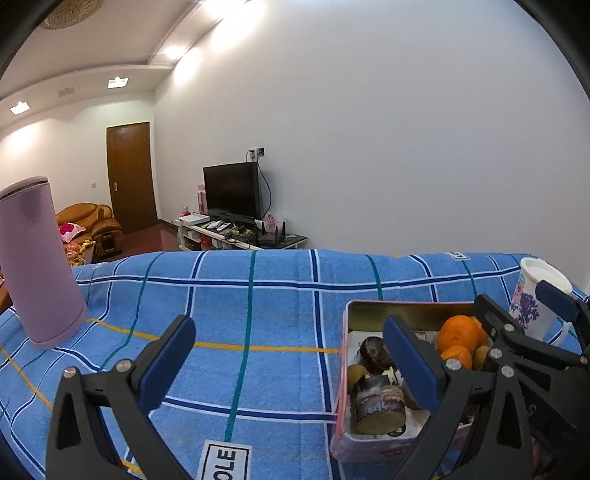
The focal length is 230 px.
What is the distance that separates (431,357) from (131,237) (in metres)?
4.35

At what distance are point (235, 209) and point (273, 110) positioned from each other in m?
0.88

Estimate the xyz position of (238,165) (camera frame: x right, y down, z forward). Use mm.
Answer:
(-402, -687, 1669)

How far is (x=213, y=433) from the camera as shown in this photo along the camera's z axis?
5.00 inches

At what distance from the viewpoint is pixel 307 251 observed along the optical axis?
300 millimetres

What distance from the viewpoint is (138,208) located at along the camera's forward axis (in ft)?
11.63

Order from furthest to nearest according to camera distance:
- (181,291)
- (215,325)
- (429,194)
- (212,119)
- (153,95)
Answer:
(153,95) > (212,119) > (429,194) > (181,291) > (215,325)

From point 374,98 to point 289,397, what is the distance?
136.1cm

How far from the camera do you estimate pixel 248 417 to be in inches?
5.74

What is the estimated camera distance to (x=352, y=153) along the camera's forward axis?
1193 millimetres

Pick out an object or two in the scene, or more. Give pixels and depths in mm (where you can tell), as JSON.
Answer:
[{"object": "tin", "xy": [405, 304], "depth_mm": 211}, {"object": "tall purple tumbler", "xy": [37, 266]}]

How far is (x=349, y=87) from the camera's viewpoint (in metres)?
1.04

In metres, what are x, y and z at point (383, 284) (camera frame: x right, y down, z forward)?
(0.117, 0.039, 0.259)

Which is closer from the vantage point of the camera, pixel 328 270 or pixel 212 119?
pixel 328 270

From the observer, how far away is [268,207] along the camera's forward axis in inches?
69.55

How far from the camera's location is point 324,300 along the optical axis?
0.26 m

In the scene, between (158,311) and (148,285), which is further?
(148,285)

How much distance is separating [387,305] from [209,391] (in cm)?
19.6
